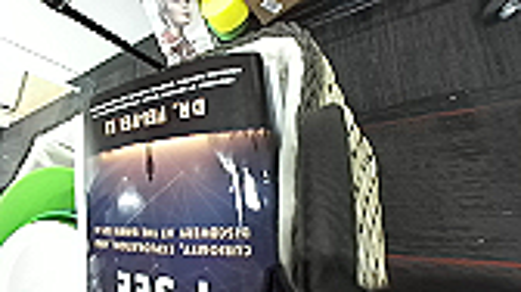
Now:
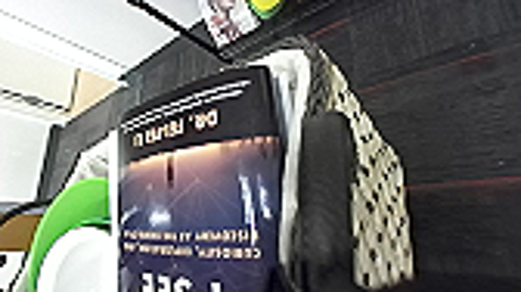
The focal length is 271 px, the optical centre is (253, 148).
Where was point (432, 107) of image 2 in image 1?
[406, 163]
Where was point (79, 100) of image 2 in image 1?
[25, 102]
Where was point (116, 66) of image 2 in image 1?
[63, 69]
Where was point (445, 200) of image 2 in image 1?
[415, 278]
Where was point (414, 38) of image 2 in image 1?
[389, 81]
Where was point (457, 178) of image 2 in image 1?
[430, 253]
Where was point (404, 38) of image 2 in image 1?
[379, 79]
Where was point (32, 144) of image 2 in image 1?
out of view
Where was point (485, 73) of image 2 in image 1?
[465, 131]
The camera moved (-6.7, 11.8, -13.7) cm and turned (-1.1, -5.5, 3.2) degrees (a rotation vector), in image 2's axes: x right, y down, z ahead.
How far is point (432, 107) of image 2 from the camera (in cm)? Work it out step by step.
In image 1: (406, 163)
Lens distortion: small
Without the rotation = (406, 163) rotated by (1.1, 5.5, -3.2) degrees = (443, 149)
Disparity in y = 149 - 107 = 42 px
Pixels from centre = 149 - 148 = 1 px
Depth = (focal length * move down - pixels from centre * move ahead) / disparity = (271 * 11.8 - 1 * (-13.7)) / 42 = (3197.8 - (-13.7)) / 42 = 3211.5 / 42 = 76.5 cm
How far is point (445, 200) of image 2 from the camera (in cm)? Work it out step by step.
In image 1: (415, 278)
Lens distortion: small
Without the rotation = (415, 278) rotated by (1.1, 5.5, -3.2) degrees = (458, 270)
Disparity in y = 270 - 200 = 70 px
Pixels from centre = 270 - 148 = 122 px
Depth = (focal length * move down - pixels from centre * move ahead) / disparity = (271 * 11.8 - 122 * (-13.7)) / 70 = (3197.8 - (-1671.4)) / 70 = 4869.2 / 70 = 69.6 cm
